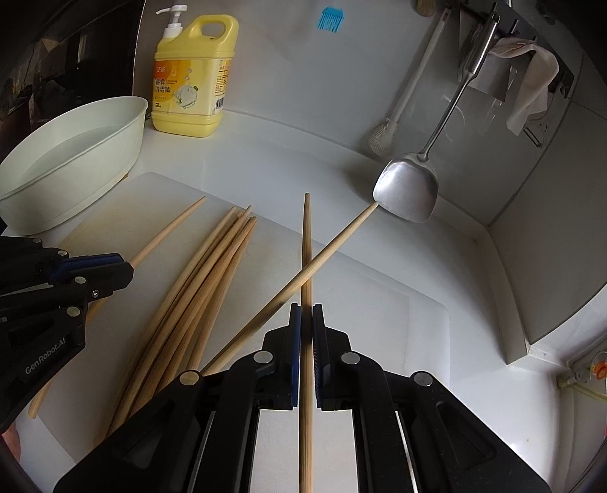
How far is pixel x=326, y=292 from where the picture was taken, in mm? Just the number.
195
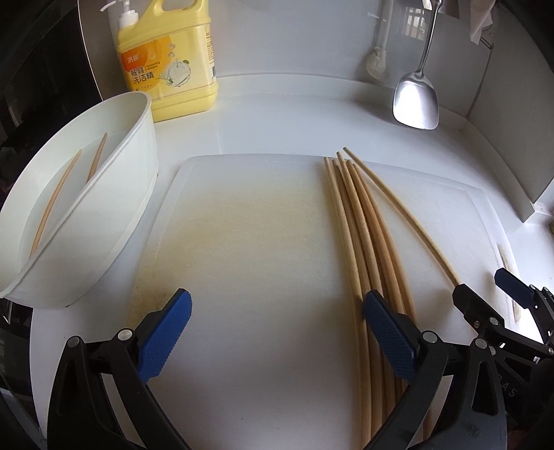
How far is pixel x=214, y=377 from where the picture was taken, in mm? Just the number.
97
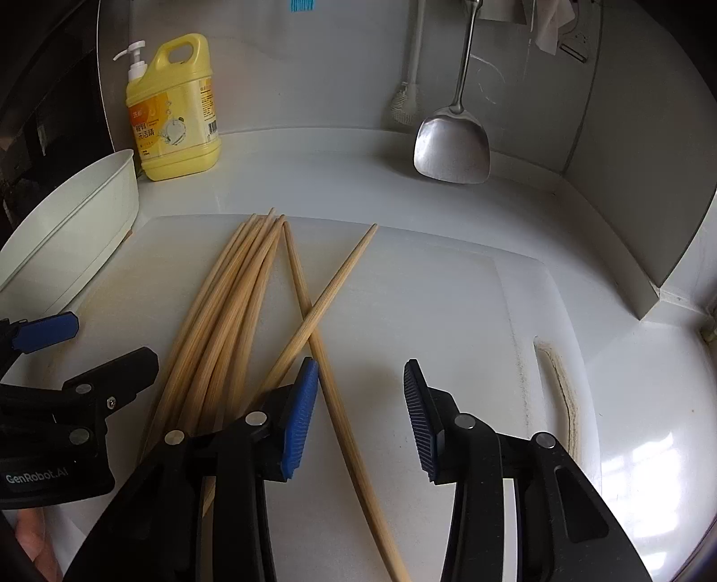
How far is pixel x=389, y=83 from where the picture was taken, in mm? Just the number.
284
